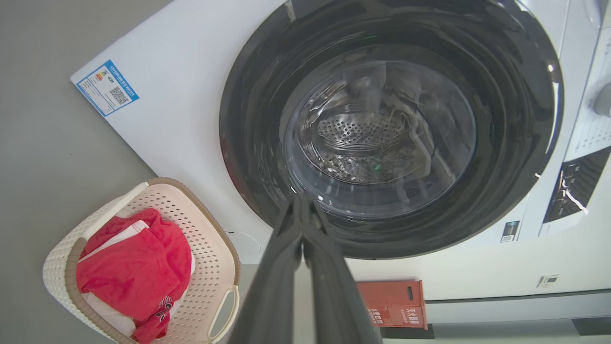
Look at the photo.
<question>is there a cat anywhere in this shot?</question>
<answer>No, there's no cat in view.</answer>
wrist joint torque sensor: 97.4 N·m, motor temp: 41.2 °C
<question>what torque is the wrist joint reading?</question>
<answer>The wrist joint torque reads 97.4 N·m.</answer>
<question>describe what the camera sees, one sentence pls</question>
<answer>A tilted view of a white front-loading washing machine with a dark round door, next to a pale laundry basket holding red and white fabric, with the gripper at the bottom edge.</answer>
<question>Between the washing machine at pixel (190, 96) and point (429, 202), which is nearer the lens?</question>
<answer>The washing machine at pixel (190, 96)</answer>
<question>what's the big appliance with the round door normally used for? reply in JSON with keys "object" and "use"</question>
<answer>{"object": "washing machine", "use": "washing clothes"}</answer>
